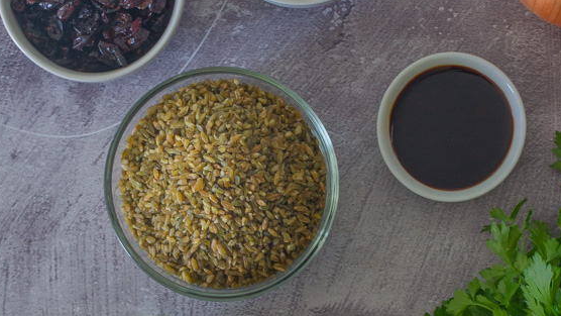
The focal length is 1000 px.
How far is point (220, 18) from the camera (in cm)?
58.9
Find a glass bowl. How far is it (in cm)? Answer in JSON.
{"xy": [118, 205], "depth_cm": 56.0}
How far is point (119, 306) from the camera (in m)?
0.587
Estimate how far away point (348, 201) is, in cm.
58.8
